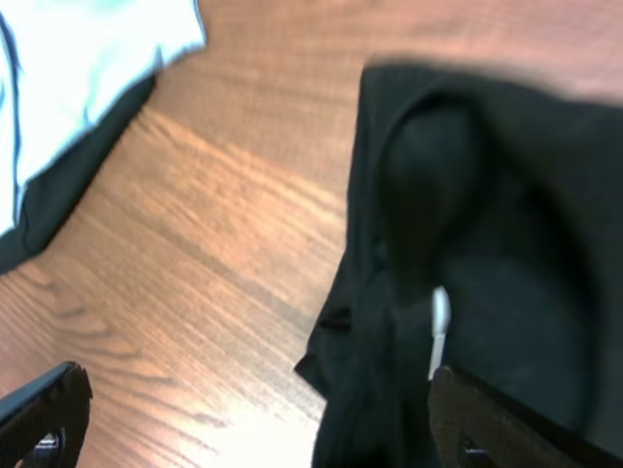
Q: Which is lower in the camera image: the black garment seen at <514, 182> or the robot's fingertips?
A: The robot's fingertips are lower in the camera image.
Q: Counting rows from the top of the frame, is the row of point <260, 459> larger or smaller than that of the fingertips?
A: The row number is larger for point <260, 459>.
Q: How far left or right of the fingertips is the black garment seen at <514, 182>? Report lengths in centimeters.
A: 13.5 cm to the right, more or less.
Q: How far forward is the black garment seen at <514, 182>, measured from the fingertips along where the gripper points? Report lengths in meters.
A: That'd be 0.141 m.
